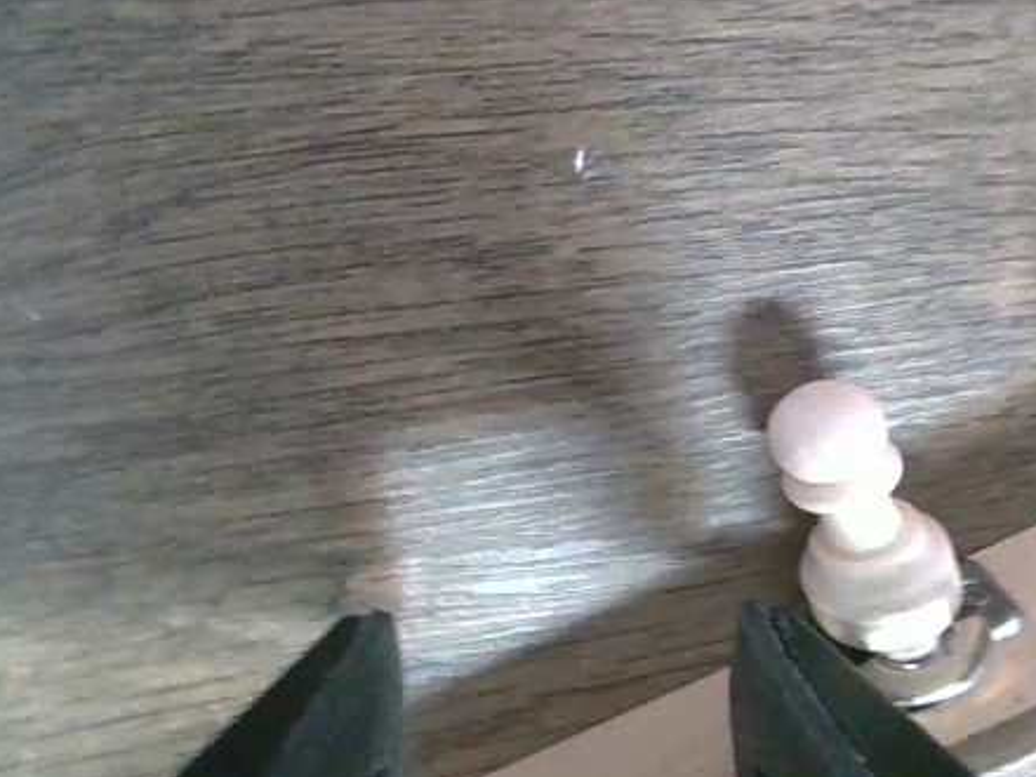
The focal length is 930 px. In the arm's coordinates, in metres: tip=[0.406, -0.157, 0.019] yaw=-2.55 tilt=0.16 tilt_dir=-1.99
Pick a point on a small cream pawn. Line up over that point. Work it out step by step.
Small cream pawn: at (879, 573)
Where the gripper would land: (555, 601)
Gap right in the picture ~ 0.032 m
Gap up in the picture ~ 0.008 m
Picture right, in the arm's axes = (cos(yaw), sin(yaw)) = (cos(-2.55), sin(-2.55)) = (-0.830, -0.558)
Picture up, in the arm's axes = (-sin(yaw), cos(yaw)) = (0.558, -0.830)
Move = gap right * picture right + gap up * picture up = 0.032 * (-0.830, -0.558) + 0.008 * (0.558, -0.830) = (-0.022, -0.024) m
Target = tip + move = (0.406, -0.157) + (-0.022, -0.024) = (0.384, -0.181) m
Distance to move = sqrt((-0.022)**2 + (-0.024)**2) = 0.033 m
Lined up before the move (within 0.02 m)? 0.033 >= 0.02, so no
